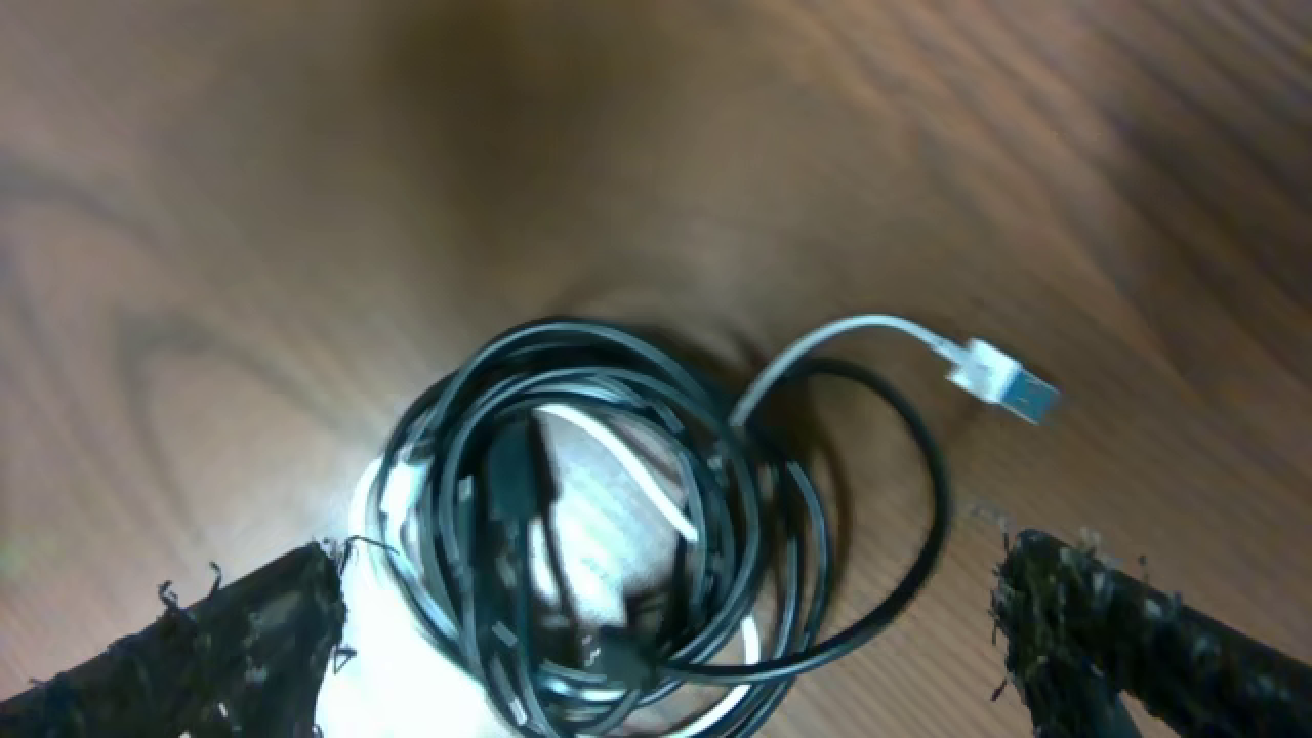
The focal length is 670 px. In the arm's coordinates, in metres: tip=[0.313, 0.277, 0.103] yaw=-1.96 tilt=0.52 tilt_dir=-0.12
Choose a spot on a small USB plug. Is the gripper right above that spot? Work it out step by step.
Small USB plug: pixel (991, 376)
Where the gripper would land: (703, 510)
Error right in the picture ≈ 0.081 m
Error up in the picture ≈ 0.039 m
Picture right, in the arm's axes = (cos(yaw), sin(yaw)) = (cos(-1.96), sin(-1.96)) = (-0.379, -0.925)
Picture up, in the arm's axes = (-sin(yaw), cos(yaw)) = (0.925, -0.379)
Move = error right · picture right + error up · picture up = 0.081 · (-0.379, -0.925) + 0.039 · (0.925, -0.379) = (0.005, -0.090) m
New position = tip + move = (0.313, 0.277) + (0.005, -0.090) = (0.318, 0.187) m
Distance to move = √(0.005² + (-0.090)²) = 0.090 m
Lined up (within 0.02 m)? 0.090 ≥ 0.02, so no
